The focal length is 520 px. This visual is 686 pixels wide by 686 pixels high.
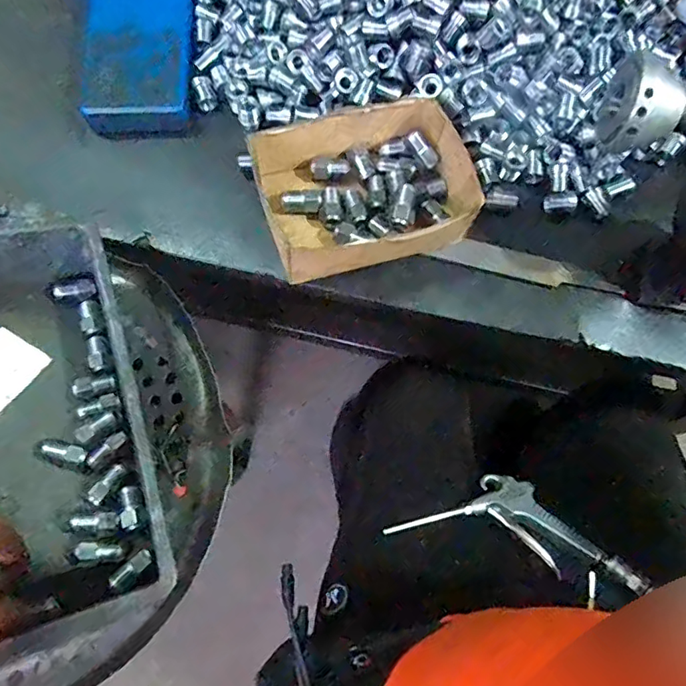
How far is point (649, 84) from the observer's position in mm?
280

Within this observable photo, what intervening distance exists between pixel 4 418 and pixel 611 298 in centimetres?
50.6

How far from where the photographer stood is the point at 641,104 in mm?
282

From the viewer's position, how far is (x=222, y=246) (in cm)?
45.2

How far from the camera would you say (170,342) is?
18.48 inches

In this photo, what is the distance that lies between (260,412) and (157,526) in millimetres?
640

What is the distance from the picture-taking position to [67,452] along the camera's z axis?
0.403 metres

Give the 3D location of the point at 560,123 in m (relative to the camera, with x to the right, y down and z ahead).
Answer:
(0.187, -0.188, 0.451)

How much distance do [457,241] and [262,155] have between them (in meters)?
0.176

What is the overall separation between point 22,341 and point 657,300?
0.536 metres

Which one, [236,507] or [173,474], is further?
[236,507]

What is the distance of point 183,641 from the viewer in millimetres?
887

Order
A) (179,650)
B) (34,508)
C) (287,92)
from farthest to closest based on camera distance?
1. (179,650)
2. (287,92)
3. (34,508)

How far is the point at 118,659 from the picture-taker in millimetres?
393

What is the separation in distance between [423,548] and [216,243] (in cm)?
35.7

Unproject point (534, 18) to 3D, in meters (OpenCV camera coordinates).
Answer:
(0.159, -0.268, 0.434)

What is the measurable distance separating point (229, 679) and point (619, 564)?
0.707 metres

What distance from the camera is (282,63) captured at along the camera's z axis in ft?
1.550

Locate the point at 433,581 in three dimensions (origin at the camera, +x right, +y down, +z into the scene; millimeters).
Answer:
(89, 233, 513)

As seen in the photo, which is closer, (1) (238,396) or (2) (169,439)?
(2) (169,439)

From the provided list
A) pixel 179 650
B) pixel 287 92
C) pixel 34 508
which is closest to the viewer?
pixel 34 508

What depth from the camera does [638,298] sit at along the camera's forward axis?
444 mm
